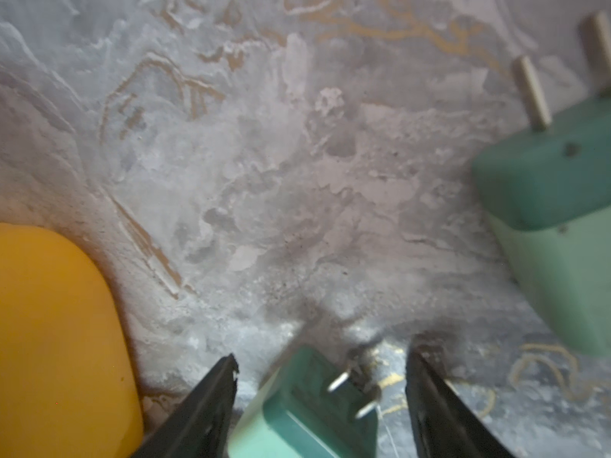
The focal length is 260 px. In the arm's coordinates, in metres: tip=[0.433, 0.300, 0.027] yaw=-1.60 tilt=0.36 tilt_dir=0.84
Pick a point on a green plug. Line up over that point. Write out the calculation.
Green plug: pixel (304, 412)
Spot straight below the gripper: (326, 372)
Offset right in the picture ≈ -0.003 m
Offset up in the picture ≈ -0.001 m
Picture right, in the arm's axes = (cos(yaw), sin(yaw)) = (cos(-1.60), sin(-1.60)) = (-0.029, -1.000)
Picture up, in the arm's axes = (-sin(yaw), cos(yaw)) = (1.000, -0.029)
Move = offset right · picture right + offset up · picture up = -0.003 · (-0.029, -1.000) + (-0.001) · (1.000, -0.029) = (-0.001, 0.003) m
New position = tip + move = (0.433, 0.300) + (-0.001, 0.003) = (0.432, 0.303) m
Length of the move = √((-0.001)² + 0.003²) = 0.003 m
Lined up before moving (within 0.02 m)? 0.003 < 0.02, so yes
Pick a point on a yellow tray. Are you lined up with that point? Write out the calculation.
Yellow tray: pixel (37, 336)
Spot straight below the gripper: (326, 372)
Offset right in the picture ≈ -0.102 m
Offset up in the picture ≈ 0.012 m
Picture right, in the arm's axes = (cos(yaw), sin(yaw)) = (cos(-1.60), sin(-1.60)) = (-0.029, -1.000)
Picture up, in the arm's axes = (-sin(yaw), cos(yaw)) = (1.000, -0.029)
Move = offset right · picture right + offset up · picture up = -0.102 · (-0.029, -1.000) + 0.012 · (1.000, -0.029) = (0.015, 0.102) m
New position = tip + move = (0.433, 0.300) + (0.015, 0.102) = (0.448, 0.402) m
Length of the move = √(0.015² + 0.102²) = 0.103 m
Lined up (within 0.02 m)? 0.103 ≥ 0.02, so no
